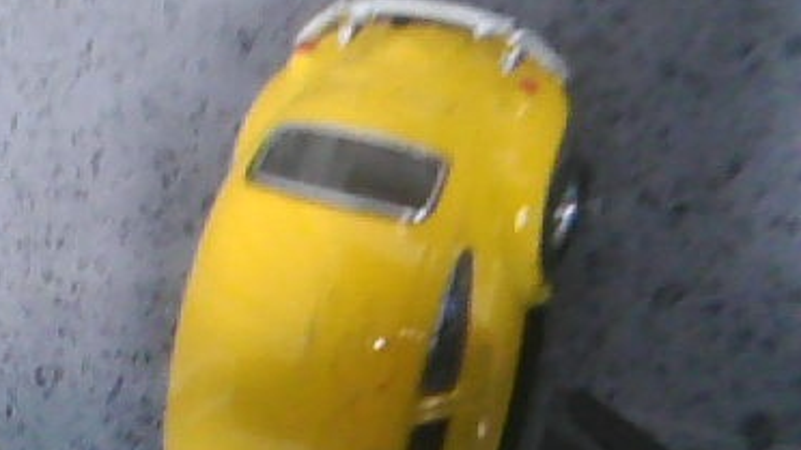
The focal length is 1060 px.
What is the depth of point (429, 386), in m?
0.131
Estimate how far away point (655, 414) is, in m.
0.150
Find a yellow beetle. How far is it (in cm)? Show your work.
Pixel: (392, 212)
Endpoints: (178, 322), (510, 399)
Span in pixels = √((510 − 178)² + (399 − 322)²) = 341 px
Actual span ≈ 4.6 cm
Distance from the camera = focal length × actual span ÷ span in pixels = 1060 × 4.6 ÷ 341 = 14.3 cm
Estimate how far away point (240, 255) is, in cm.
13.7
